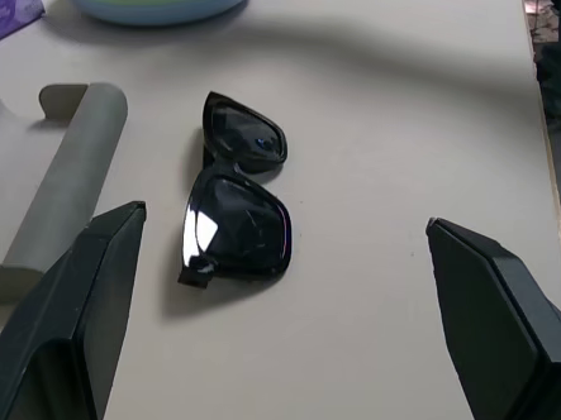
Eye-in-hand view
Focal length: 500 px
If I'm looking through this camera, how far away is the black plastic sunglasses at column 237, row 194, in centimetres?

25.4cm

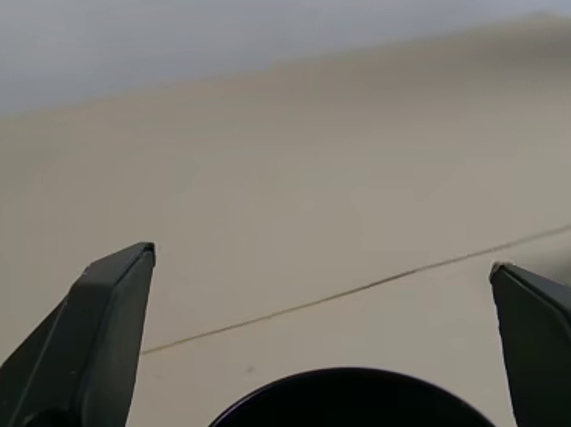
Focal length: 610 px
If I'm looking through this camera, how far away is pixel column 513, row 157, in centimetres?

54.1cm

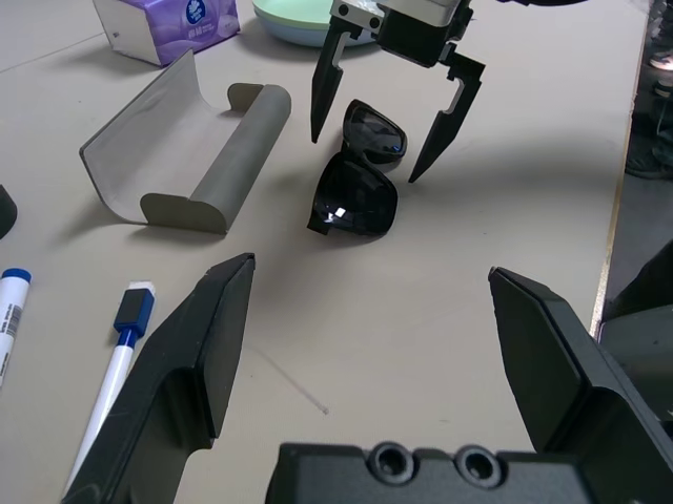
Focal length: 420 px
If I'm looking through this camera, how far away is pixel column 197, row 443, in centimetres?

9.0cm

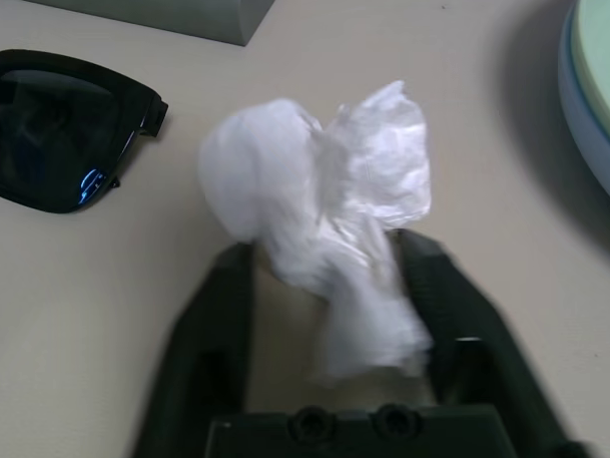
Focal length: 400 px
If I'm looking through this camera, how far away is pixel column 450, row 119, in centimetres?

14.6cm

